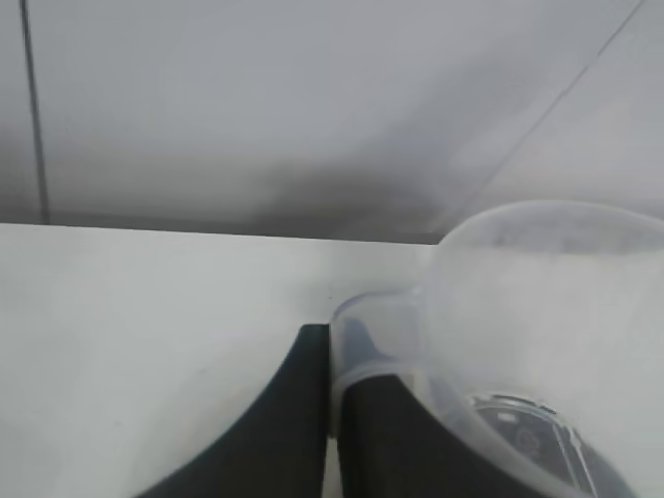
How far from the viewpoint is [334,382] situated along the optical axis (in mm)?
108

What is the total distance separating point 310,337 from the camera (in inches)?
4.33

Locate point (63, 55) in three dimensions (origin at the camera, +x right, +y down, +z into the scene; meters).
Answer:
(-0.169, -0.111, 0.333)

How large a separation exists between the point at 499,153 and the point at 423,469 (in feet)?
1.52

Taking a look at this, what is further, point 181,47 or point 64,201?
point 64,201

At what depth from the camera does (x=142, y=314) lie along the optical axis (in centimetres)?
37.4

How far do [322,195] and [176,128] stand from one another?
0.498 feet

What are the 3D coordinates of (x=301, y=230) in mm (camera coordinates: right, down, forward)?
(-38, -4, 543)

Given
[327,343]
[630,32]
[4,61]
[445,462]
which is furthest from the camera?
[630,32]

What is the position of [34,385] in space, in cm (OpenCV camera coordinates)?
(-18.2, 9.0, 32.4)

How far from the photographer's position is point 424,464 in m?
0.07

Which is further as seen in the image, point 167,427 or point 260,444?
point 167,427

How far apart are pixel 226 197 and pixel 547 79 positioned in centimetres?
28.6

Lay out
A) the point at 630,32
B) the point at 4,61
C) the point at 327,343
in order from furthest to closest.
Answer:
the point at 630,32 > the point at 4,61 > the point at 327,343

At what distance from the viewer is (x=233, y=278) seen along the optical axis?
417mm

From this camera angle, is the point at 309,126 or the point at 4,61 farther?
the point at 309,126

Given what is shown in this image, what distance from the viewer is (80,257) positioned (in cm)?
38.4

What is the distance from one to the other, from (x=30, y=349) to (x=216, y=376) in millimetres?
115

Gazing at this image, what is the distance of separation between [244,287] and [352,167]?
5.70 inches

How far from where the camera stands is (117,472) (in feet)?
1.02

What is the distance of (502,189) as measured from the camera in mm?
546

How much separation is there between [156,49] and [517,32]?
0.811 ft

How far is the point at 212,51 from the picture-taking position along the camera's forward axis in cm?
34.7
